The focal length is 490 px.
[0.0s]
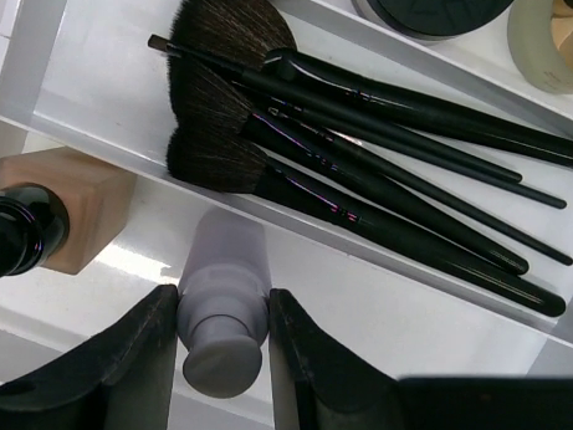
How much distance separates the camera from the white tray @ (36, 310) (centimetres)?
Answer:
Approximately 21.5 centimeters
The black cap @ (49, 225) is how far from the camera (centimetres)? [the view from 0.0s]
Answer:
Approximately 13.0 centimeters
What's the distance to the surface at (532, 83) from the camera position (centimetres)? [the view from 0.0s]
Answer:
Approximately 21.4 centimeters
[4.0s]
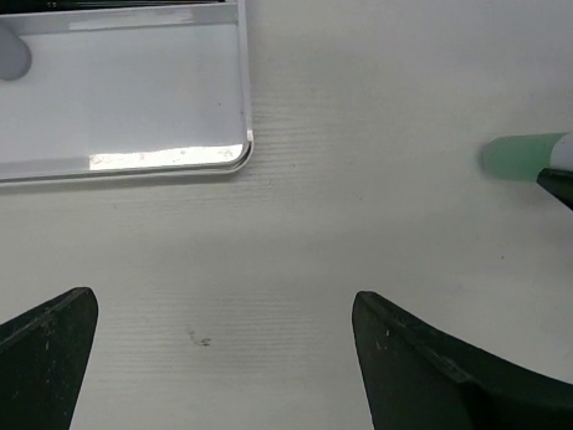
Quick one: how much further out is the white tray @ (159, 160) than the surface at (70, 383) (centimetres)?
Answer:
Approximately 21.7 centimeters
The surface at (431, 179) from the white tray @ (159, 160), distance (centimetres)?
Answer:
Approximately 19.9 centimeters
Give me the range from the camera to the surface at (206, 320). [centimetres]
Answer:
Approximately 35.1 centimeters
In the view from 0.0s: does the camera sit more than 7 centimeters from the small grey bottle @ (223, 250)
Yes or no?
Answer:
Yes
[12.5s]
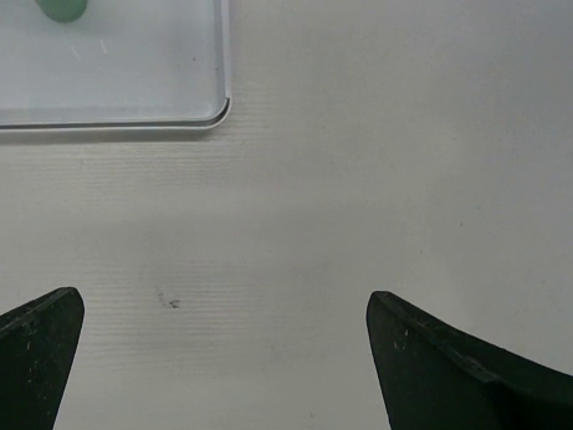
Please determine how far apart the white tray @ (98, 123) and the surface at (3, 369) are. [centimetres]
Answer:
Approximately 25.2 centimeters
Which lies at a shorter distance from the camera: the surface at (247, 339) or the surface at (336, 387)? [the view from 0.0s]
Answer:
The surface at (336, 387)
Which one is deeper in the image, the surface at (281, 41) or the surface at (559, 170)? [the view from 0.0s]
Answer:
The surface at (559, 170)
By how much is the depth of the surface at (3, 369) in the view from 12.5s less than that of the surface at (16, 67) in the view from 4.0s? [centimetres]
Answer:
21.7 centimeters
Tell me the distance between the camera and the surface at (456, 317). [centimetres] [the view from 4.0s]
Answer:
Approximately 37.5 centimeters
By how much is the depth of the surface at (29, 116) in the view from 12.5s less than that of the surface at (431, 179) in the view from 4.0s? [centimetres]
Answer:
6.0 centimeters
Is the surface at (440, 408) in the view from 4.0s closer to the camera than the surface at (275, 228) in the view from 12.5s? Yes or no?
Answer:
Yes
